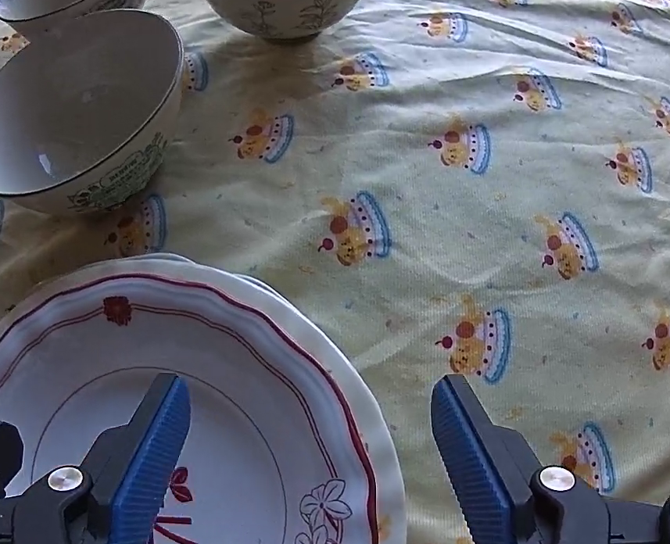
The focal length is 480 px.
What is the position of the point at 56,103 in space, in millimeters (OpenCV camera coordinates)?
(-157, -96, 229)

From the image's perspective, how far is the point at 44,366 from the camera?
0.173 m

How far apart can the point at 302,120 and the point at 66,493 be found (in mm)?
243

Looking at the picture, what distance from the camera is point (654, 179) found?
10.23 inches

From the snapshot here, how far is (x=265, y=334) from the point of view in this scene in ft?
0.549

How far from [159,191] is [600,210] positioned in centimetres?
25.4

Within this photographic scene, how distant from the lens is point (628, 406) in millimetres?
206

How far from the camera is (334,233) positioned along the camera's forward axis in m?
0.239

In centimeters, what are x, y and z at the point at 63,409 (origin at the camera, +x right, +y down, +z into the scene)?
(-11.6, 6.1, 17.9)

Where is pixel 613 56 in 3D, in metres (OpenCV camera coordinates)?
(0.222, -0.167, 0.306)

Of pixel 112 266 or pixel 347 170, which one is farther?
pixel 347 170

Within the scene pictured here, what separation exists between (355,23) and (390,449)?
0.280 metres

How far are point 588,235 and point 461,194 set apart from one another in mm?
77

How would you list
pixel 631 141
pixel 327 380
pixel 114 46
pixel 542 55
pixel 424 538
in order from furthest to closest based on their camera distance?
pixel 542 55 > pixel 631 141 > pixel 114 46 > pixel 424 538 > pixel 327 380

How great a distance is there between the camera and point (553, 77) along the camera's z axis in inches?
11.42

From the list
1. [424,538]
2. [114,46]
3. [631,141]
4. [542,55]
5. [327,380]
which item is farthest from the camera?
[542,55]

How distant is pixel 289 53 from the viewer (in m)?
0.298

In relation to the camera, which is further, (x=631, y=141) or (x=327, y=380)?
(x=631, y=141)

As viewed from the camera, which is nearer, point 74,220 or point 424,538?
point 424,538

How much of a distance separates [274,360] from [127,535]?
0.322 feet

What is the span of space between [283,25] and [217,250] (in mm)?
139

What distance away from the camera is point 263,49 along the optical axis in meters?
0.300

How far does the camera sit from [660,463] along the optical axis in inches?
7.54
